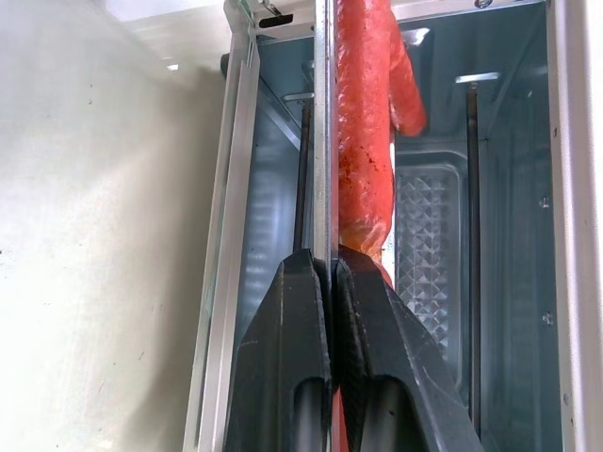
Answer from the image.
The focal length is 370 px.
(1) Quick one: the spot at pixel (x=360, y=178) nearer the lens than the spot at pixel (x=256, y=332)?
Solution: No
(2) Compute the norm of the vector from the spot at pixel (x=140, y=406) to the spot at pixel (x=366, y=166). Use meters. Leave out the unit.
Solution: 0.188
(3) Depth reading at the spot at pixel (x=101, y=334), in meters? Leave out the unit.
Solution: 0.184
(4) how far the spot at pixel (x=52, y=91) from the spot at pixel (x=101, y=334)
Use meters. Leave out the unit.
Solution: 0.117
